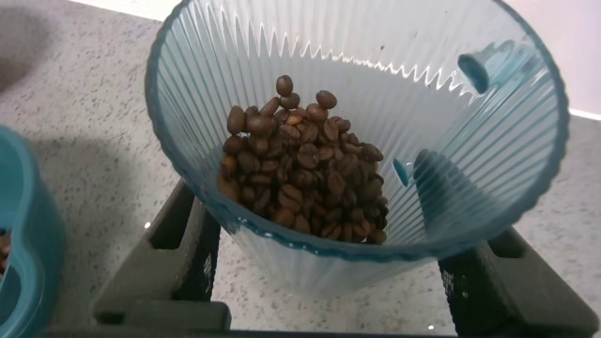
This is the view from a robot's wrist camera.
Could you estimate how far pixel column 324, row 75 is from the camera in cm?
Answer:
13.8 centimetres.
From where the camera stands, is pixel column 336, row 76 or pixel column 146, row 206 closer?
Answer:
Pixel column 336, row 76.
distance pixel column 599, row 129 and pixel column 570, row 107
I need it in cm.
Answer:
3.4 centimetres.
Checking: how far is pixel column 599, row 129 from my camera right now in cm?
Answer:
29.7 centimetres.
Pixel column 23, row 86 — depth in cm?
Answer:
29.0 centimetres.
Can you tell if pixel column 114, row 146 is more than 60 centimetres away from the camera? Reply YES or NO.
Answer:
NO.
